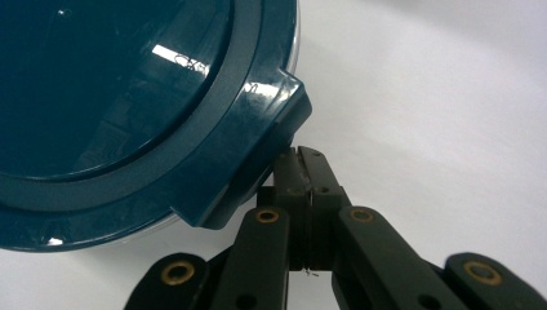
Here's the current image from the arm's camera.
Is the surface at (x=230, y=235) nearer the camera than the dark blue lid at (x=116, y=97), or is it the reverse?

the dark blue lid at (x=116, y=97)

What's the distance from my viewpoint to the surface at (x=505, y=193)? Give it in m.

around 0.134 metres

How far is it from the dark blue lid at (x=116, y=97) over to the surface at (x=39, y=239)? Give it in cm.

around 4.9 centimetres

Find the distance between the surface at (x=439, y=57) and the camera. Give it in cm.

around 14.8 centimetres

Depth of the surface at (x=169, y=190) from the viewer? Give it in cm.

around 8.0 centimetres

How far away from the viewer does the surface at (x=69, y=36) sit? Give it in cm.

around 9.2 centimetres

